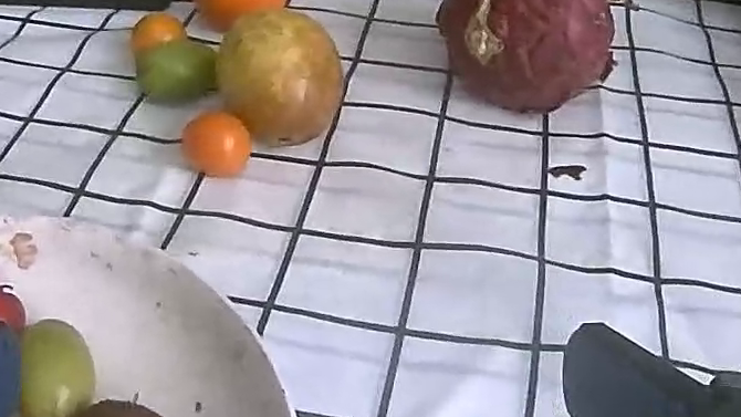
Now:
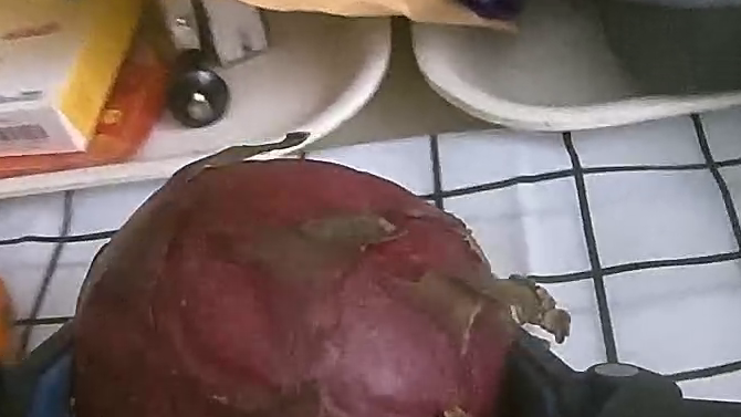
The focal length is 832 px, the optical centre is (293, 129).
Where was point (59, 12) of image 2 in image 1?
out of view
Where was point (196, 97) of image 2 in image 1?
out of view
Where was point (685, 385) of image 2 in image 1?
[674, 101]
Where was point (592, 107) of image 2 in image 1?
out of view
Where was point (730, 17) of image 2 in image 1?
out of view
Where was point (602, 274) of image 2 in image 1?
[634, 50]
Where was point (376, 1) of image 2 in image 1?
out of view
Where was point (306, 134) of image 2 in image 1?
out of view
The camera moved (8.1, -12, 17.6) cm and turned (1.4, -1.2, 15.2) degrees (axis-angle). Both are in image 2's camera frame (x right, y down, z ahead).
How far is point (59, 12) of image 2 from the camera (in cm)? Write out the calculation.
Same point in image 1: out of view, so can't triangulate
Depth ≈ 36.2 cm
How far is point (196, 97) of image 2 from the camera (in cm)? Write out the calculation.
Same point in image 1: out of view, so can't triangulate
Depth ≈ 32.5 cm
